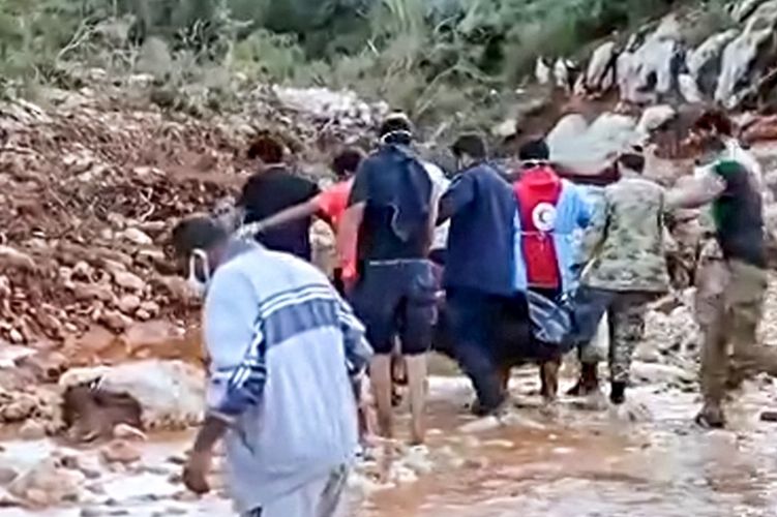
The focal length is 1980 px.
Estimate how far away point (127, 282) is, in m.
15.53
